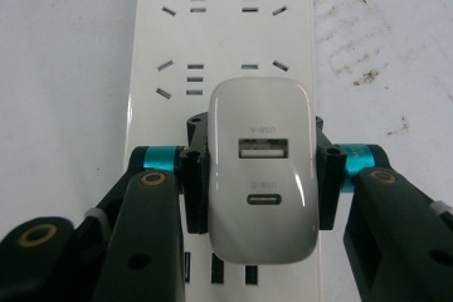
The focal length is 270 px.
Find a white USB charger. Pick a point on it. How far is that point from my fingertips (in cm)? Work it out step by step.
Where the fingertips would meet: at (251, 166), depth ≈ 11.2 cm
White USB charger: at (261, 170), depth ≈ 8.6 cm
Ahead = object depth − fingertip depth = 8.6 − 11.2 = -2.6 cm
Right of the fingertips ≈ 0.1 cm
Down from the fingertips ≈ 0.0 cm
Distance = √(ahead² + right² + down²) = √((-2.6)² + 0.1² + 0.0²) = 2.6 cm
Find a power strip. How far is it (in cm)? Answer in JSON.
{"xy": [222, 38], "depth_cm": 12.9}
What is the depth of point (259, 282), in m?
0.111
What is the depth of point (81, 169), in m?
0.151
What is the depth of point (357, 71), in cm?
15.5
